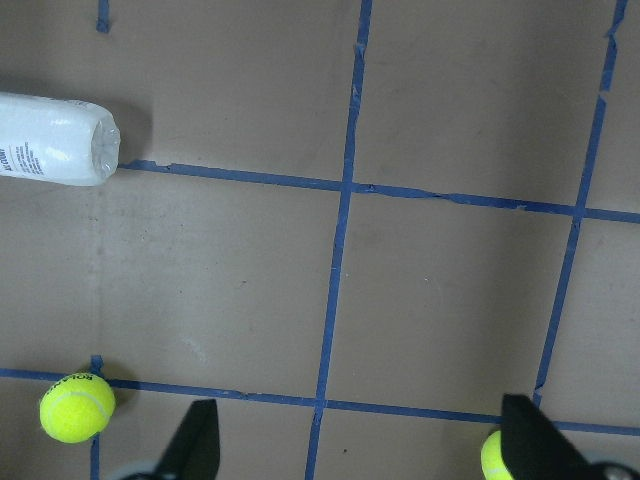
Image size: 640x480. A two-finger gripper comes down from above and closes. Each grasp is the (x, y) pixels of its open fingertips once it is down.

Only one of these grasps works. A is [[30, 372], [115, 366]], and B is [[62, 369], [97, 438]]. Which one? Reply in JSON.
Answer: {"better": "B", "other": "slips"}

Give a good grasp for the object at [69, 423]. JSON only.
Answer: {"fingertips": [[46, 377], [114, 431]]}

